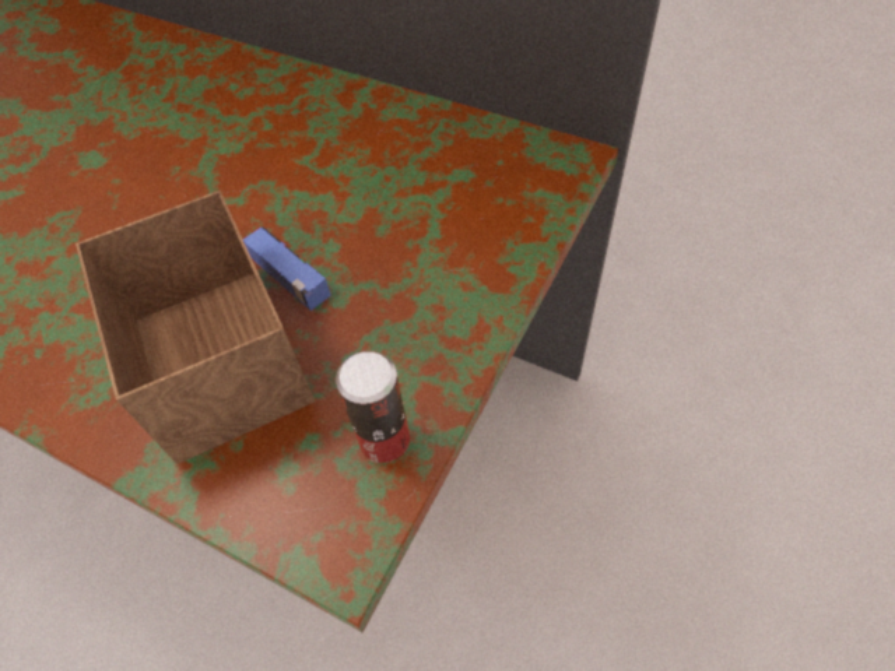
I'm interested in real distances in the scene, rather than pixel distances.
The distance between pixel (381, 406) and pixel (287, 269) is 282 mm.
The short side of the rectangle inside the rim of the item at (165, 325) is 148 mm.
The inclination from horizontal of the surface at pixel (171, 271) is 90 degrees.
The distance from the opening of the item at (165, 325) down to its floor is 135 mm.
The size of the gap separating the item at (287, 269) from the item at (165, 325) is 9 mm.
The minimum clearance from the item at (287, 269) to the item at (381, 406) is 170 mm.
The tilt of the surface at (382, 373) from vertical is 89 degrees.
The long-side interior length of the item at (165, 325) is 202 mm.
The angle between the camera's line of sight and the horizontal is 56 degrees.
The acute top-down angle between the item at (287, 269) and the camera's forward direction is 41 degrees.
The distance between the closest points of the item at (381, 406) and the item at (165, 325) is 66 mm.
